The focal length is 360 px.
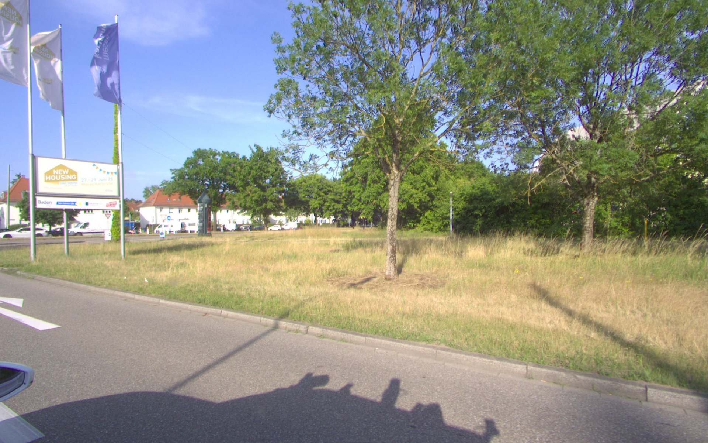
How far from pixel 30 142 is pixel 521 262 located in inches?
767

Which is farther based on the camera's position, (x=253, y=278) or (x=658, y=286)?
(x=253, y=278)

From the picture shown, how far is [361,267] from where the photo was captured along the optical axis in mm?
13230

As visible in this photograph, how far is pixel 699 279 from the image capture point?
8566 millimetres

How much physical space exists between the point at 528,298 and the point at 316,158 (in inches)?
321

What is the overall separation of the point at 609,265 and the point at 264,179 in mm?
43171

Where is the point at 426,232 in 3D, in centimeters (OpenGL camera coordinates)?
(621, -36, -3144)

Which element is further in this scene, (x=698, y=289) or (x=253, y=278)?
(x=253, y=278)

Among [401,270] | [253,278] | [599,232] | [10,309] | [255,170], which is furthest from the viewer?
[255,170]

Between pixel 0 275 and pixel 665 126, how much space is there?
22.4 metres

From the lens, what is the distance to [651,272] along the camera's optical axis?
920 cm

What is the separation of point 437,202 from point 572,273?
21311 mm

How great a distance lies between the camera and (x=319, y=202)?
54871 millimetres

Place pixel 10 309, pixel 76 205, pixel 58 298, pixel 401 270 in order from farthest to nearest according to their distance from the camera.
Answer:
pixel 76 205 → pixel 401 270 → pixel 58 298 → pixel 10 309

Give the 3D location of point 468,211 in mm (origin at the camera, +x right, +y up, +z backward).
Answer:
(8805, 1217, -27932)

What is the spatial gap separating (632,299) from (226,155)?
204 ft

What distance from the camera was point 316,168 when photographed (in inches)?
526

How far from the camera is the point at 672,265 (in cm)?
989

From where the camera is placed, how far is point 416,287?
9248mm

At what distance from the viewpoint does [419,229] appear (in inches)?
1314

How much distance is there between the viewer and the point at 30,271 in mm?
12409

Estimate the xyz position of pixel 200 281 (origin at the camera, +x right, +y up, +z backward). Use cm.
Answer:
(-413, -138, -974)

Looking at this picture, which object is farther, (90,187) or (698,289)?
(90,187)
